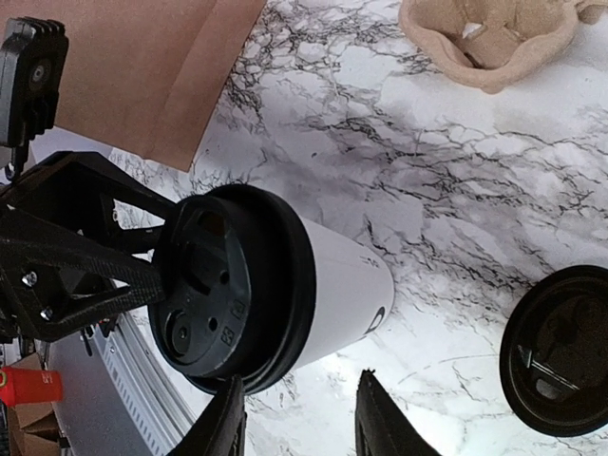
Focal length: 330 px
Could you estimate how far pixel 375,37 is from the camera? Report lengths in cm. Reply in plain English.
That's 25 cm.
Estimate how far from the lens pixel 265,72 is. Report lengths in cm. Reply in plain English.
About 32 cm from the camera.
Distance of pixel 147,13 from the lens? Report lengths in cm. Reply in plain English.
Estimated at 25 cm.
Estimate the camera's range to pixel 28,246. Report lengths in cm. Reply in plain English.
10 cm.
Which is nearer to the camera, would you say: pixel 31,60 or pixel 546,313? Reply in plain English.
Pixel 31,60, it seems.
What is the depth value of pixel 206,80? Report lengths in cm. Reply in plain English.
About 34 cm from the camera.
